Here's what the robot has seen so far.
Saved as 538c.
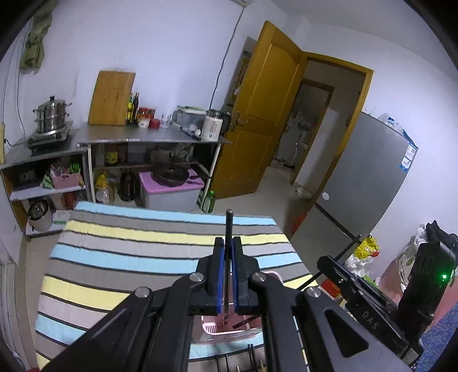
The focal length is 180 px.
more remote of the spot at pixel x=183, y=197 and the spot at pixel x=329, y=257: the spot at pixel x=183, y=197
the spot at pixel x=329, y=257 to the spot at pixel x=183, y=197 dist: 5 feet
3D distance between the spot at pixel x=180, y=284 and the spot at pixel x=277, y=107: 6 feet
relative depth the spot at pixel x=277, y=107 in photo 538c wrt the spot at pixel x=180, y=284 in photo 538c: 5 feet
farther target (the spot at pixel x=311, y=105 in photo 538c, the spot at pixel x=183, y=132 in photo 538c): the spot at pixel x=311, y=105 in photo 538c
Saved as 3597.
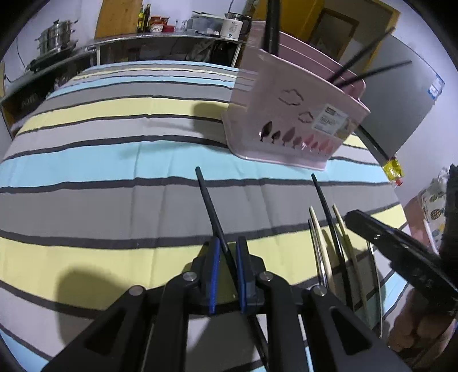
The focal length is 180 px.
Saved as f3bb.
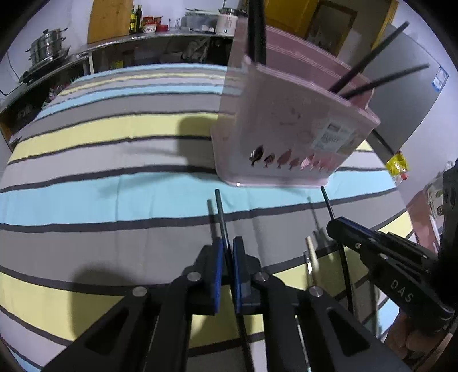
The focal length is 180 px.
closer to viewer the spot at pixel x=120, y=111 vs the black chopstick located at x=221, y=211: the black chopstick located at x=221, y=211
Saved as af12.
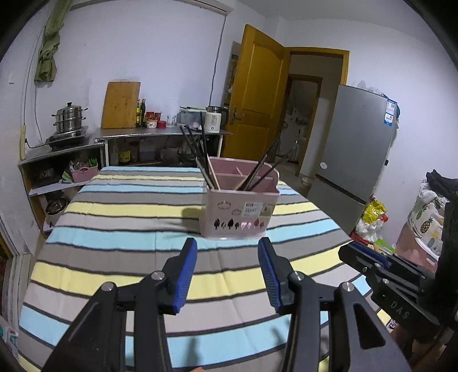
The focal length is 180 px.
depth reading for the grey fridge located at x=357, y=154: 3 feet
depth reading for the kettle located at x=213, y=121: 5 feet
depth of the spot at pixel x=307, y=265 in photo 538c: 4 feet
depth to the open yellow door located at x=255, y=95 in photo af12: 5 feet
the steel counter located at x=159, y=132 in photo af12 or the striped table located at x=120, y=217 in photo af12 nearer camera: the striped table
